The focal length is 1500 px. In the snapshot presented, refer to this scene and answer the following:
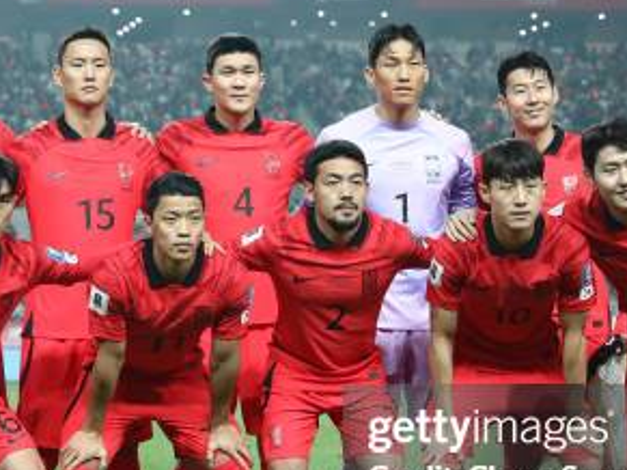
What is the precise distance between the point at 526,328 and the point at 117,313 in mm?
1773

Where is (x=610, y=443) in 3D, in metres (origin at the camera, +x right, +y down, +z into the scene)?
(1.35, 0.95, 6.91)

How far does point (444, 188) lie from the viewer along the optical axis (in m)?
7.23

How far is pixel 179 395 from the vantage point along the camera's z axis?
6534 millimetres

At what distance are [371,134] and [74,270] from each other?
1.68m

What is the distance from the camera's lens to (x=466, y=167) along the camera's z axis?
7273mm

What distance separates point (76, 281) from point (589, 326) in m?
2.49

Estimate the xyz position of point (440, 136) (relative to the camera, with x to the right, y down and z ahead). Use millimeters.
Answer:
(606, -468, 7268)

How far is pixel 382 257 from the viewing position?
6508mm

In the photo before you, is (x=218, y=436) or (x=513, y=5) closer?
(x=218, y=436)

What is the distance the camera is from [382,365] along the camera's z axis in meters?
6.78

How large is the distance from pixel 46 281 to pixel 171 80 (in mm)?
37335

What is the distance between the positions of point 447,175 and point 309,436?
4.93 feet

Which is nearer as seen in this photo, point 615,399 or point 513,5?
point 615,399

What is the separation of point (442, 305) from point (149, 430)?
4.82ft

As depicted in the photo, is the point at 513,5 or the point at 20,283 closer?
the point at 20,283

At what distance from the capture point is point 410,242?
6.55m

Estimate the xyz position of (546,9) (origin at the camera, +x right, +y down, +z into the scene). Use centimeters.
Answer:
(709, -687, 4682)

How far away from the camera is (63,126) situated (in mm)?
6965

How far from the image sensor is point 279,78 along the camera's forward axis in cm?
4408

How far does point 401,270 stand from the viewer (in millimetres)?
6769
